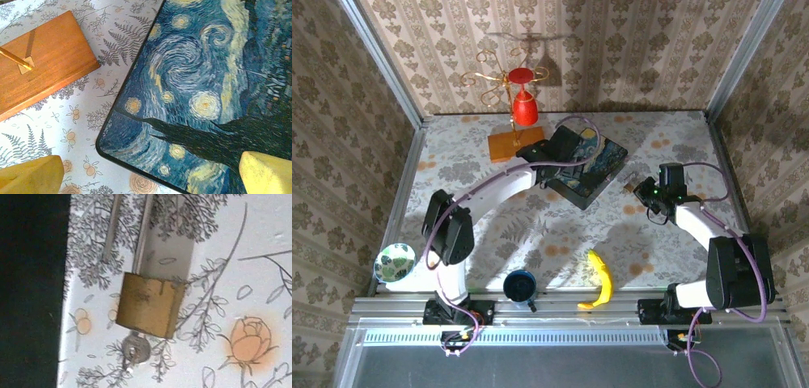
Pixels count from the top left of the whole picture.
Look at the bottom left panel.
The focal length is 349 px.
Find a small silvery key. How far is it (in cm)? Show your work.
Position in the image: (134, 350)
Opposite edges: (124, 339), (146, 361)
Size in the image = sqrt((146 - 124)^2 + (361 - 339)^2) = 31 px
Physical size: about 1.7 cm
Depth = focal length * physical size / size in the image = 349 * 1.7 / 31 = 19.1 cm
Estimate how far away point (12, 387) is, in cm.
18.4
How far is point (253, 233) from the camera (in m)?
0.14
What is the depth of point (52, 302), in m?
0.20
